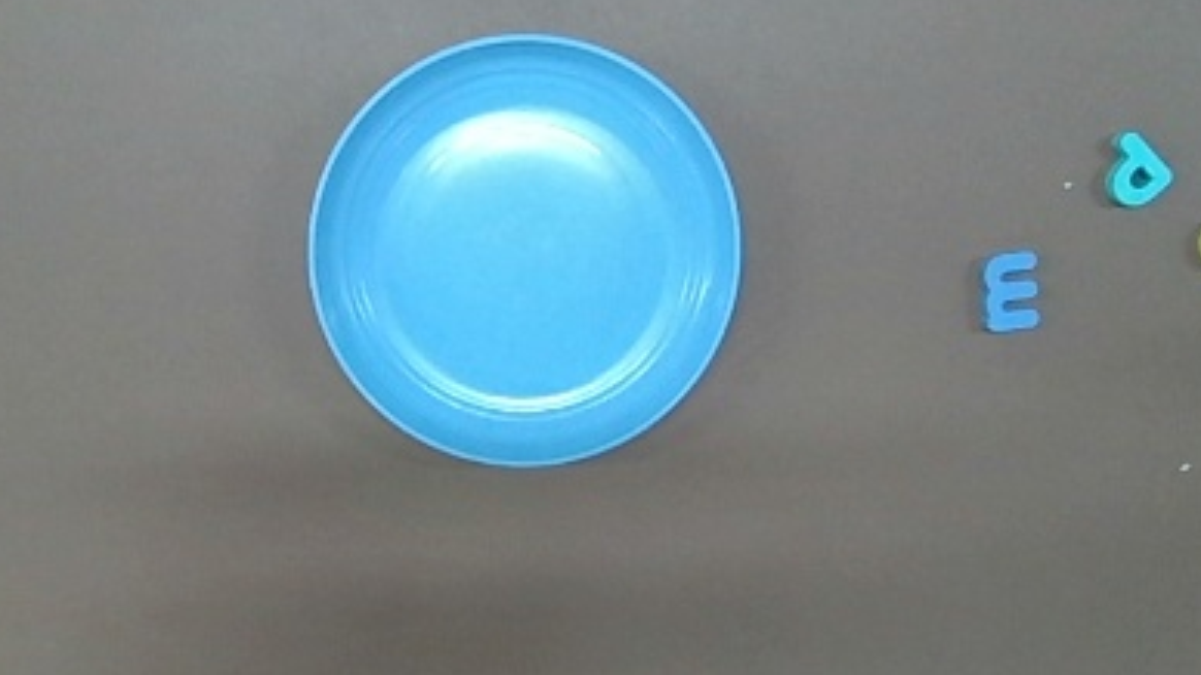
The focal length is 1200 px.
Operator: Across, is the blue plate located at x=524, y=233 bigger than 120 millimetres?
Robot: yes
Operator: What's the range from the camera to the blue plate located at x=524, y=233?
Robot: 565 millimetres
